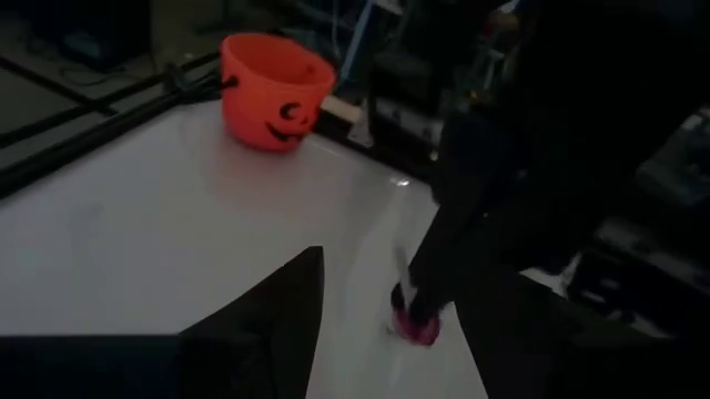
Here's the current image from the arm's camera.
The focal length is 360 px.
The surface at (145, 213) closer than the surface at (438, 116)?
no

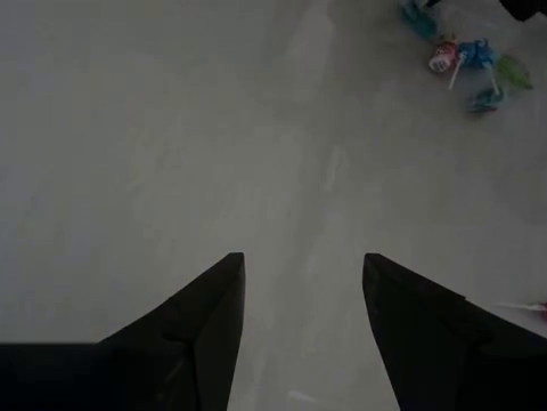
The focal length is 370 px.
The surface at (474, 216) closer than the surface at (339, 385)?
no

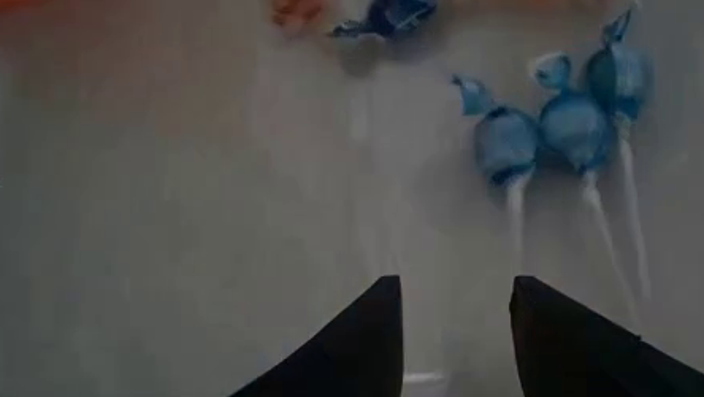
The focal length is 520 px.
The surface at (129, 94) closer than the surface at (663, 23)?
no

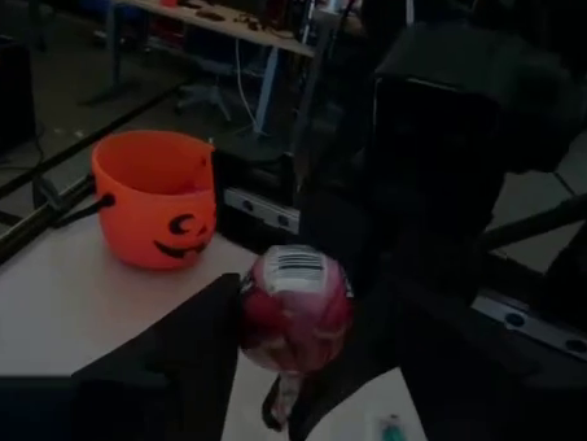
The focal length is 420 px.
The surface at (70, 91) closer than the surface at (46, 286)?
no

